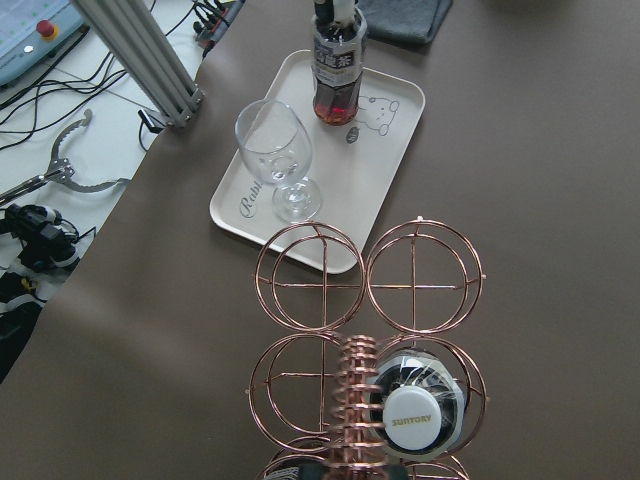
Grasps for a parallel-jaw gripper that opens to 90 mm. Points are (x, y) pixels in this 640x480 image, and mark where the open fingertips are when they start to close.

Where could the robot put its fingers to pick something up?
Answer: [[469, 406], [492, 414]]

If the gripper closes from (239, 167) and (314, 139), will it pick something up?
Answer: Yes

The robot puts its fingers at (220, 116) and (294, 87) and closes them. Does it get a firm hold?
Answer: No

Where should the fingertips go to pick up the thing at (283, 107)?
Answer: [[233, 157], [311, 127]]

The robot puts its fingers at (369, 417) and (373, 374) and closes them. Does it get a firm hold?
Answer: No

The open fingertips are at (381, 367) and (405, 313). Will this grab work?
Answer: Yes

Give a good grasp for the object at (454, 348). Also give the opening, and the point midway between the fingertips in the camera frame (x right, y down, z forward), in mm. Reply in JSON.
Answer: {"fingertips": [[370, 340], [425, 350]], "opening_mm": 57, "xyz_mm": [80, 107, 483]}

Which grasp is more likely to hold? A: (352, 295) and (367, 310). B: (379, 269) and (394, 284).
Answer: A

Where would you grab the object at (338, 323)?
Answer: [[338, 308], [357, 328]]

